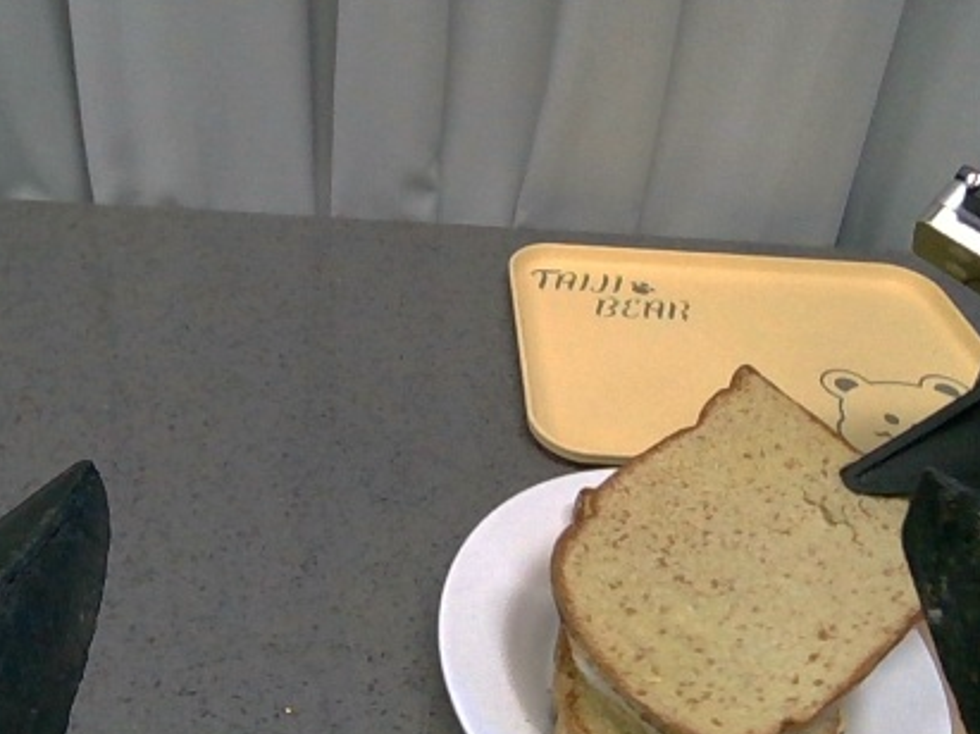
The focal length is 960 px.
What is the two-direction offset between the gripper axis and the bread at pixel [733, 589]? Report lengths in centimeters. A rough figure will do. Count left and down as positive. [-11, 20]
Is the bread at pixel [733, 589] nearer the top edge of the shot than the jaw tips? no
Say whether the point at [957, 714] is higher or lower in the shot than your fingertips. lower
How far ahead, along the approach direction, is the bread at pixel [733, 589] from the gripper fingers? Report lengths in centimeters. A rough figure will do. 18
